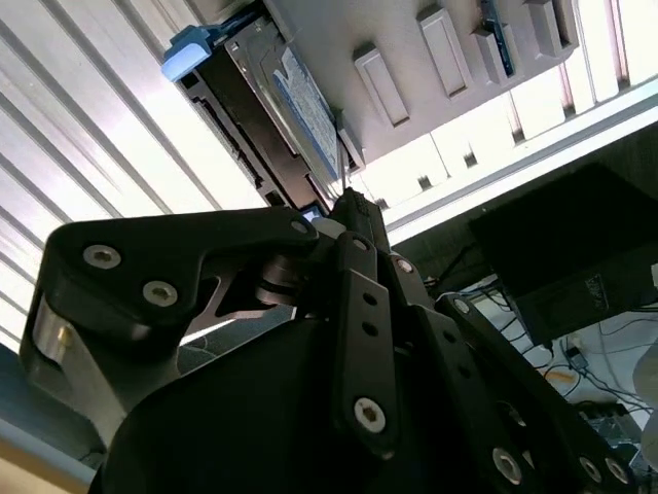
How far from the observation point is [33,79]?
0.922ft

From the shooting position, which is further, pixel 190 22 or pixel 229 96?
pixel 190 22

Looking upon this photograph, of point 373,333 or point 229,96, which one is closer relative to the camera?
point 373,333

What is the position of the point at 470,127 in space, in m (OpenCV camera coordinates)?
(0.109, -0.090, 0.310)

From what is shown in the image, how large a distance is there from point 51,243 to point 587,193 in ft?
4.272

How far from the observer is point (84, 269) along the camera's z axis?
7.1 centimetres

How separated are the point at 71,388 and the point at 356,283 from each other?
6.2 cm

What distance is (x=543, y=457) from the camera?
78 mm

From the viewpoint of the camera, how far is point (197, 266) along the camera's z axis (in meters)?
0.084

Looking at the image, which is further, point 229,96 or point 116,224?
point 229,96

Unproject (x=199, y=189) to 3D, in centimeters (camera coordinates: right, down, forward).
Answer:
(-10.5, -4.5, 33.3)

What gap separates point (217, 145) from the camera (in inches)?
12.31

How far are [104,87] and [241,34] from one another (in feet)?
0.596

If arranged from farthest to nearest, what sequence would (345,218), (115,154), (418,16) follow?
(115,154)
(418,16)
(345,218)

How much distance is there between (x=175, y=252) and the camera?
0.278 ft

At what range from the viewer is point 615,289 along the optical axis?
1.003 meters

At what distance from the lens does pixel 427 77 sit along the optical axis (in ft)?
0.916

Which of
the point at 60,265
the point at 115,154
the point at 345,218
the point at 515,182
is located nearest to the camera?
the point at 60,265

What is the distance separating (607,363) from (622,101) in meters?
1.588

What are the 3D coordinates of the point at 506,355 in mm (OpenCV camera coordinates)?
(45, 28, 101)

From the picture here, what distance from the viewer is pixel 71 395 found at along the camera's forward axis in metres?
0.079

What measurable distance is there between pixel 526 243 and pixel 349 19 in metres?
1.029

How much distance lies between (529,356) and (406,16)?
4.995ft
